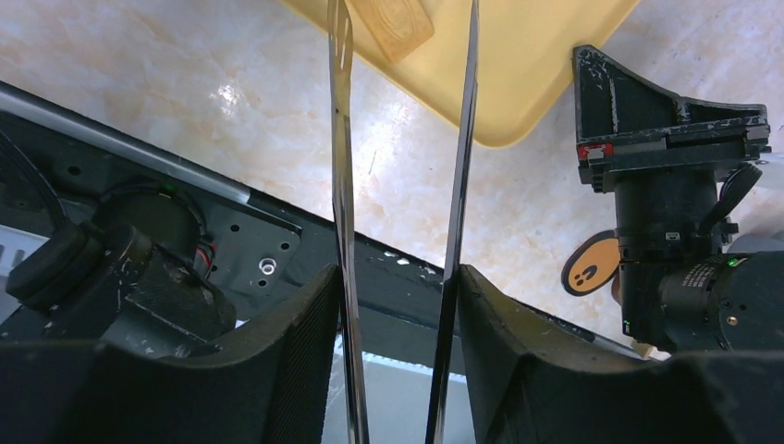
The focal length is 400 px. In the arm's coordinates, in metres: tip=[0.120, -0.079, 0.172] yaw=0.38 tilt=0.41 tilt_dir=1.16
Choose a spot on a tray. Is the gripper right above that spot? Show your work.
Tray: at (518, 65)
Going straight down, the gripper lands at: (329, 125)
Offset right in the image ~ 0.142 m
Offset up in the image ~ 0.034 m
Image right, in the arm's axes = (cos(yaw), sin(yaw)) = (cos(0.38), sin(0.38)) = (0.929, 0.371)
Image up, in the arm's axes = (-sin(yaw), cos(yaw)) = (-0.371, 0.929)
Move = offset right * image right + offset up * image up = 0.142 * (0.929, 0.371) + 0.034 * (-0.371, 0.929) = (0.119, 0.084) m
Target = tip + move = (0.120, -0.079) + (0.119, 0.084) = (0.239, 0.005) m
Length of the move = sqrt(0.119**2 + 0.084**2) = 0.146 m
Lined up (within 0.02 m)? 0.146 >= 0.02, so no
